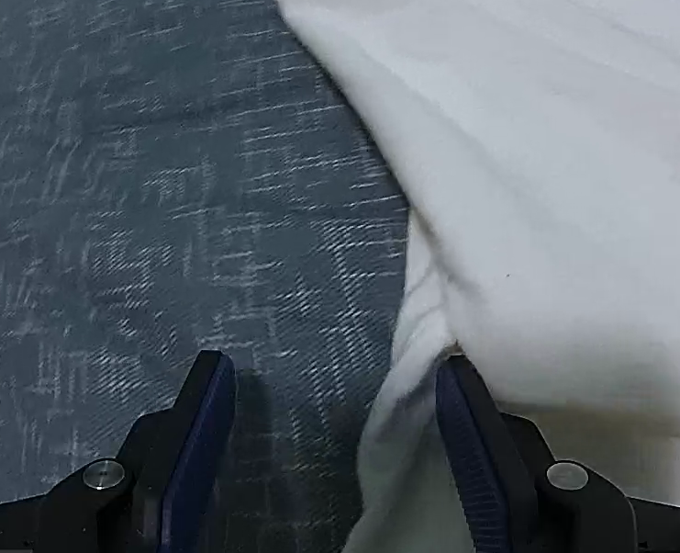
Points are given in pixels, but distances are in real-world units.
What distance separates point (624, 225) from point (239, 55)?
5.51 inches

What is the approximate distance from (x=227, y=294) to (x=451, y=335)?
61 millimetres

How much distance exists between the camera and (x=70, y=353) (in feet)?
0.49

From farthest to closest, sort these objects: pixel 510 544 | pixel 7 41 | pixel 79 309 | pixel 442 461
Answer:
pixel 7 41
pixel 79 309
pixel 442 461
pixel 510 544

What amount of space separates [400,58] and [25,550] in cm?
15.0

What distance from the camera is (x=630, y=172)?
137 mm

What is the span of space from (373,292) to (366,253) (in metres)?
0.01

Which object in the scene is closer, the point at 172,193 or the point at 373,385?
the point at 373,385

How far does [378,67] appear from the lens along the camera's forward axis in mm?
156

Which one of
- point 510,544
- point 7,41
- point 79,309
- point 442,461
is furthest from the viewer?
point 7,41

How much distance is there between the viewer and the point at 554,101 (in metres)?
0.15

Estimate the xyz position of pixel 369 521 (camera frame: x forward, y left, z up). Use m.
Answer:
(0.121, -0.007, -0.055)

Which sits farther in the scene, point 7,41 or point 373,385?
point 7,41

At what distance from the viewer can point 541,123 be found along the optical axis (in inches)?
5.67

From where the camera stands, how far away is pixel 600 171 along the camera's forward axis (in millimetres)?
138

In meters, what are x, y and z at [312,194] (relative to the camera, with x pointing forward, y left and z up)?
(0.161, 0.008, 0.023)

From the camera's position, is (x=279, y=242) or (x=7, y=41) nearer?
(x=279, y=242)

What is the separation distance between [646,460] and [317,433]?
7.7cm

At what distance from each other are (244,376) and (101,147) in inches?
3.85

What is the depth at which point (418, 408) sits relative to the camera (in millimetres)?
127

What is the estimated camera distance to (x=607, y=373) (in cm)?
11.8

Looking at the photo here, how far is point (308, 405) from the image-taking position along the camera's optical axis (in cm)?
13.6

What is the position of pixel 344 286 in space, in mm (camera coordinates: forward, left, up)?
(148, -1, -3)
